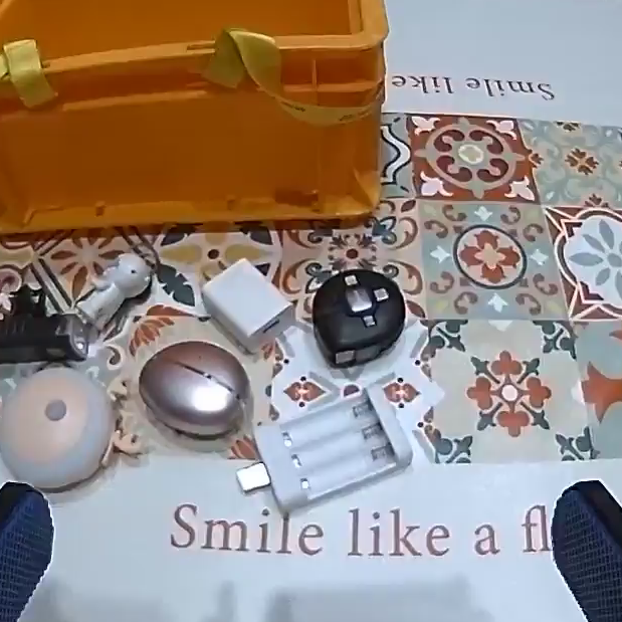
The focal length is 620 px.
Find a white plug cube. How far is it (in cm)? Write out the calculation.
Pixel: (245, 303)
Edge pixels: (222, 328), (270, 283)
Apparent size = sqrt((270 - 222)^2 + (328 - 283)^2) = 66 px
Actual size ≈ 3.9 cm
Distance = focal length * actual size / apparent size = 620 * 3.9 / 66 = 36.6 cm
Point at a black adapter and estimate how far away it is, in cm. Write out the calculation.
Pixel: (357, 318)
Edge pixels: (314, 330), (404, 300)
Apparent size = sqrt((404 - 314)^2 + (330 - 300)^2) = 95 px
Actual size ≈ 5.4 cm
Distance = focal length * actual size / apparent size = 620 * 5.4 / 95 = 35.2 cm
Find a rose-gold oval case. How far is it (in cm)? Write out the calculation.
Pixel: (194, 398)
Edge pixels: (139, 390), (249, 390)
Apparent size = 249 - 139 = 110 px
Actual size ≈ 6.1 cm
Distance = focal length * actual size / apparent size = 620 * 6.1 / 110 = 34.4 cm
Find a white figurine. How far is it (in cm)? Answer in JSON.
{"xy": [115, 289], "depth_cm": 37.1}
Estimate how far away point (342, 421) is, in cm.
33.5
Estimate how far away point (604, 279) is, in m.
0.385
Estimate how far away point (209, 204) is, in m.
0.416
